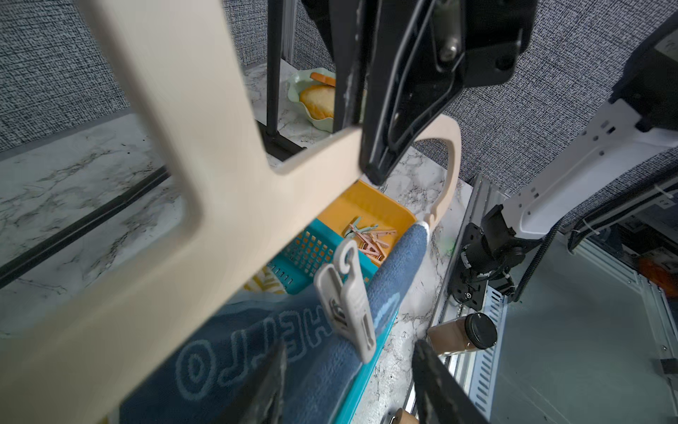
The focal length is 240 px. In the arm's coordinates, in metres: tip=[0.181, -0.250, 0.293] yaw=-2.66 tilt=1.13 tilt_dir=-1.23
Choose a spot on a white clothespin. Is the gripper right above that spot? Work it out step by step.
White clothespin: pixel (349, 305)
Spot straight below the gripper: (336, 356)
Offset right in the picture: about -0.002 m
Offset up in the picture: about 0.013 m
Picture right, in the arm's axes = (cos(yaw), sin(yaw)) = (cos(-2.66), sin(-2.66)) = (-0.886, -0.463)
Picture up, in the arm's axes = (-sin(yaw), cos(yaw)) = (0.463, -0.886)
Move = offset right * picture right + offset up * picture up = -0.002 * (-0.886, -0.463) + 0.013 * (0.463, -0.886) = (0.008, -0.011) m
Goal = tip + move = (0.181, -0.250) + (0.008, -0.011) = (0.189, -0.261) m
Distance to move = sqrt(0.008^2 + (-0.011)^2) = 0.014 m
Lined up (within 0.02 m)? 0.014 < 0.02, so yes
